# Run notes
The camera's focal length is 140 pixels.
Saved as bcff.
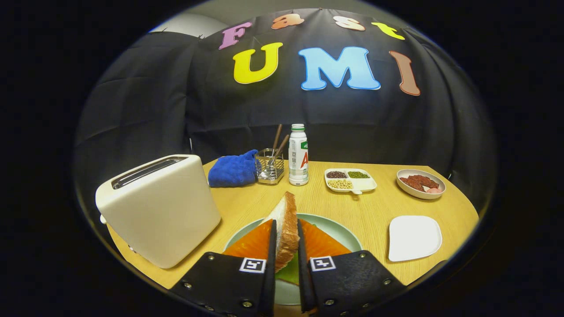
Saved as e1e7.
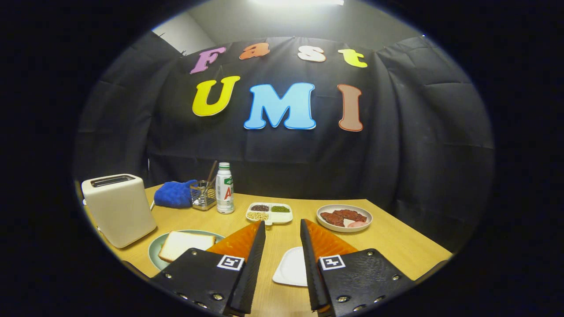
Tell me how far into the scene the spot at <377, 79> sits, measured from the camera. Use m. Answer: 0.617
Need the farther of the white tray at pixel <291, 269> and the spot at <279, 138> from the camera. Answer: spot at <279, 138>
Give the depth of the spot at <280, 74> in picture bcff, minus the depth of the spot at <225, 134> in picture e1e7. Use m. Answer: -0.125
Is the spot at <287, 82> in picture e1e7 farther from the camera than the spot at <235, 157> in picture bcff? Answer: Yes.
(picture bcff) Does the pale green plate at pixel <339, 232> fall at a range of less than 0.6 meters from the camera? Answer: Yes.
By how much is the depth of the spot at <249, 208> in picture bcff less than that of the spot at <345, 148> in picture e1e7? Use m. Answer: 0.335
